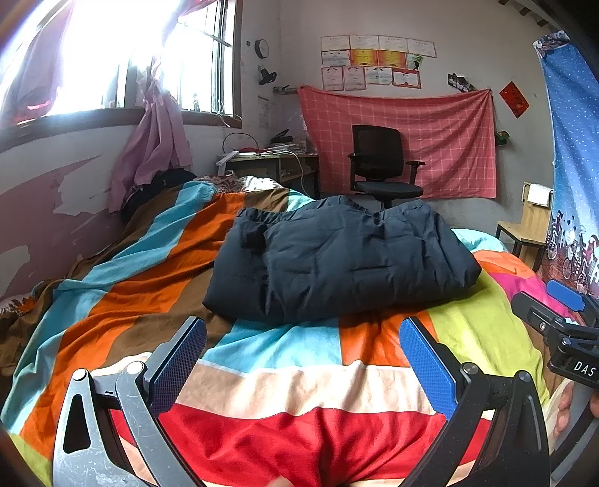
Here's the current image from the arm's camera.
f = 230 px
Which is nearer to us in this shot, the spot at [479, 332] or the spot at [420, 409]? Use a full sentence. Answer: The spot at [479, 332] and the spot at [420, 409] differ in depth, and the closer of them is the spot at [420, 409].
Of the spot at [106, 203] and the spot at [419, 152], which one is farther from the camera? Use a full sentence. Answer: Between the spot at [419, 152] and the spot at [106, 203], the object deeper in the scene is the spot at [419, 152].
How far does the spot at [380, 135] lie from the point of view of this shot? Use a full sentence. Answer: The estimated depth of the spot at [380, 135] from the camera is 1637 mm.
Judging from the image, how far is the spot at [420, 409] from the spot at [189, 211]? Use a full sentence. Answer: The distance separating the spot at [420, 409] and the spot at [189, 211] is roughly 692 mm.
